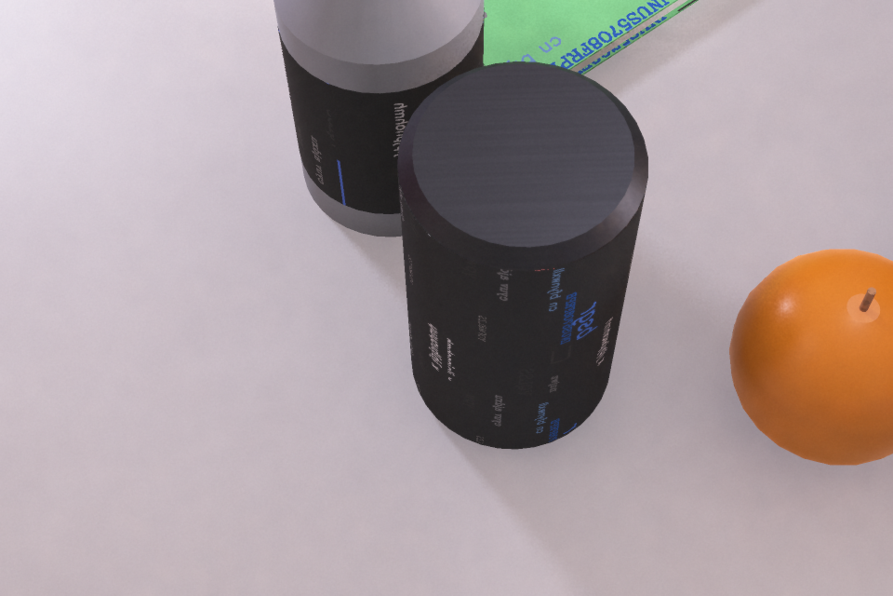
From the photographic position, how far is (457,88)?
0.387 m

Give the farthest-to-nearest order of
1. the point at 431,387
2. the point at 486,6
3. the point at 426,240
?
the point at 486,6 > the point at 431,387 > the point at 426,240

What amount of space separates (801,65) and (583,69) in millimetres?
82

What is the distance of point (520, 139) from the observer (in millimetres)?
379

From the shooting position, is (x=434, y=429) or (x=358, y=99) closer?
(x=358, y=99)

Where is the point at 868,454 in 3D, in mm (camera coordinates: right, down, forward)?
(126, 47, 432)

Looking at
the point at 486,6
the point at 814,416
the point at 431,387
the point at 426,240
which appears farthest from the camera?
the point at 486,6

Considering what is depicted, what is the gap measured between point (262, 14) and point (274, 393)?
16.2cm

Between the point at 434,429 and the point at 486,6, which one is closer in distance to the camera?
the point at 434,429

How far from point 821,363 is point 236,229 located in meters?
0.209

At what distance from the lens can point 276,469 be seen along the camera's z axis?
46.6cm

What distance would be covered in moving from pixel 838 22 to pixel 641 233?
12.4 cm

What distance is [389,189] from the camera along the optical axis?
482 mm

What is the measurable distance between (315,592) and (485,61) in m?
0.205

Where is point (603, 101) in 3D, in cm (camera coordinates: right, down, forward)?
(4.2, -5.2, 38.4)

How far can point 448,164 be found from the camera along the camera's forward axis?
37.5 cm

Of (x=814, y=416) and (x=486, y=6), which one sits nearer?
(x=814, y=416)

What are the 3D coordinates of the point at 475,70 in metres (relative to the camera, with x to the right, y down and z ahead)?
(0.008, -0.062, 0.392)

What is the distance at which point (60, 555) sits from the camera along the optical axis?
1.484ft

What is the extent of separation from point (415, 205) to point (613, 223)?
51mm

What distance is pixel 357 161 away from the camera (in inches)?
18.49

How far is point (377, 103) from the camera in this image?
0.441 metres

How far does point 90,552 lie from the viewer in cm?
45.3
